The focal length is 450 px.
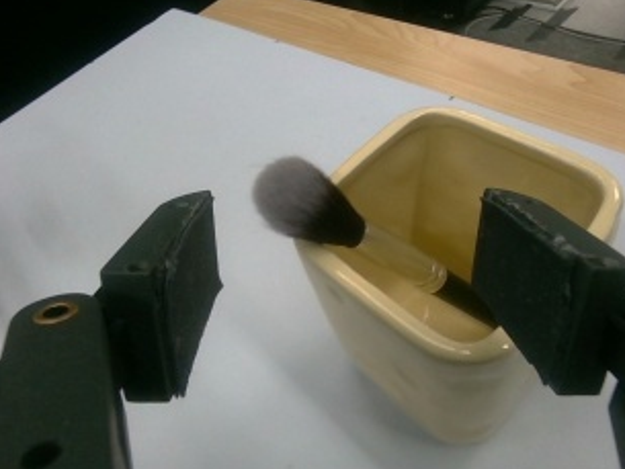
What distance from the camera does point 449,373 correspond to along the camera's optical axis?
126 millimetres

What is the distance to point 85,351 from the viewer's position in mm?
63

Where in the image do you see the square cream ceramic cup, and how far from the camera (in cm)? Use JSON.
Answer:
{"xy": [453, 367], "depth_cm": 12.1}

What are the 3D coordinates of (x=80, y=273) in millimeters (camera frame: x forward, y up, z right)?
(322, -28, -168)

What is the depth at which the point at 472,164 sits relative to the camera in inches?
6.88

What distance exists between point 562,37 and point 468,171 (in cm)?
150.3

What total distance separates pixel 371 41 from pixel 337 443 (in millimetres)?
378

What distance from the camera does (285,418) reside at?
0.738ft

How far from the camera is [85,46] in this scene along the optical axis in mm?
788

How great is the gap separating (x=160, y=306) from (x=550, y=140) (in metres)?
0.293

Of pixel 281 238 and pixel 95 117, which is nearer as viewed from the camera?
pixel 281 238

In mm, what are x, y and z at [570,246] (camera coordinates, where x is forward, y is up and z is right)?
(76, -2, 44)

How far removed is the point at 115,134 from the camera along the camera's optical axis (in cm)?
41.9

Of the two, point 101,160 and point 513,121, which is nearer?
point 513,121

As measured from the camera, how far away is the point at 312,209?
0.454 feet

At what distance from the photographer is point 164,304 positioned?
74 mm

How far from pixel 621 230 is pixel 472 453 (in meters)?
0.149

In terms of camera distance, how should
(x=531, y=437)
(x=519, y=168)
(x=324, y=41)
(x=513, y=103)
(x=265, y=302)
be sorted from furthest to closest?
(x=324, y=41) → (x=513, y=103) → (x=265, y=302) → (x=531, y=437) → (x=519, y=168)
